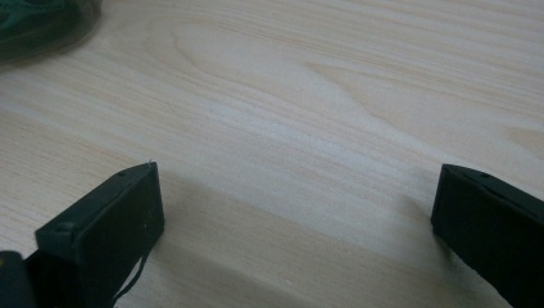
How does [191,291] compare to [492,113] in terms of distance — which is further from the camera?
[492,113]

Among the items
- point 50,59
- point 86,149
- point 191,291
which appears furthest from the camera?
point 50,59

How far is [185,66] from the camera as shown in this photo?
0.425 feet

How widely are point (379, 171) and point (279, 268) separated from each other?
0.051m

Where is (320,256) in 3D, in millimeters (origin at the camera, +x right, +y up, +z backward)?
(16, -34, -93)

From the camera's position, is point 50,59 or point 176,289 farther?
point 50,59

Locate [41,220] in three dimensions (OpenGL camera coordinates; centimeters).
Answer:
(-8.3, -2.4, -9.9)

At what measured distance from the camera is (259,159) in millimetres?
109

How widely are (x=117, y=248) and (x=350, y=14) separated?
145mm

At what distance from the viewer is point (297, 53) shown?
0.132m

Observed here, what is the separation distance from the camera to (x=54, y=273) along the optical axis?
0.051 metres

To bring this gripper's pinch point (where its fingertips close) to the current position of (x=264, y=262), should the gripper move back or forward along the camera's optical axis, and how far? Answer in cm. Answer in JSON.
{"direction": "back", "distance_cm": 2.0}

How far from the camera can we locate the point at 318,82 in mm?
125

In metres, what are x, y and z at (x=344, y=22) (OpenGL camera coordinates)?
(0.037, 0.067, -0.141)

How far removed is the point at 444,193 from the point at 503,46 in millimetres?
103

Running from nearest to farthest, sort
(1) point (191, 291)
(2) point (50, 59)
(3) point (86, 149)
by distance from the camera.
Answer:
(1) point (191, 291), (3) point (86, 149), (2) point (50, 59)

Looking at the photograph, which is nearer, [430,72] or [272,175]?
[272,175]

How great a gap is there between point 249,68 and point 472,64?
10.3cm

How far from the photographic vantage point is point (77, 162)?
109mm

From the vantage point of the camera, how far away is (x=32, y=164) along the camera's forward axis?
0.109 m

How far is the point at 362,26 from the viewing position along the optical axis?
0.140 metres

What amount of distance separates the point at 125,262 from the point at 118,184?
1.9 centimetres

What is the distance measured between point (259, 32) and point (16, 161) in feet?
0.387

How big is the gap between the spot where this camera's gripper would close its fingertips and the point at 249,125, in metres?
0.026

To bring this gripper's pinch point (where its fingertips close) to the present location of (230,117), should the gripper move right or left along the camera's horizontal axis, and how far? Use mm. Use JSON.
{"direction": "left", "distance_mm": 26}

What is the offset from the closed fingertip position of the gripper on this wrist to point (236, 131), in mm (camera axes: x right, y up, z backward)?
(-23, 16, -2)

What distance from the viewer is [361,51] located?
132 mm
